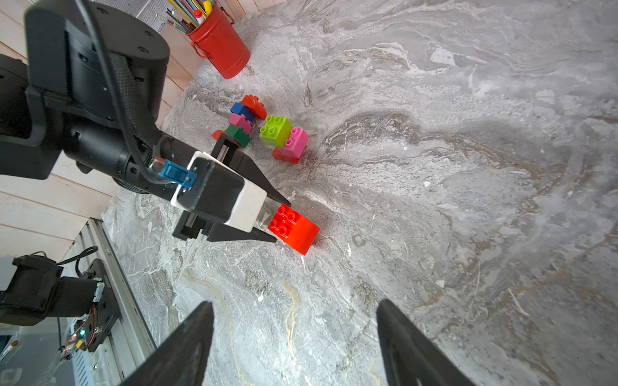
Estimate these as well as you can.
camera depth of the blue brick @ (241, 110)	39.8 centimeters
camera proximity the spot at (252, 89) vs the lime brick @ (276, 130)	the lime brick @ (276, 130)
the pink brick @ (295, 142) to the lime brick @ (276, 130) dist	2.8 centimeters
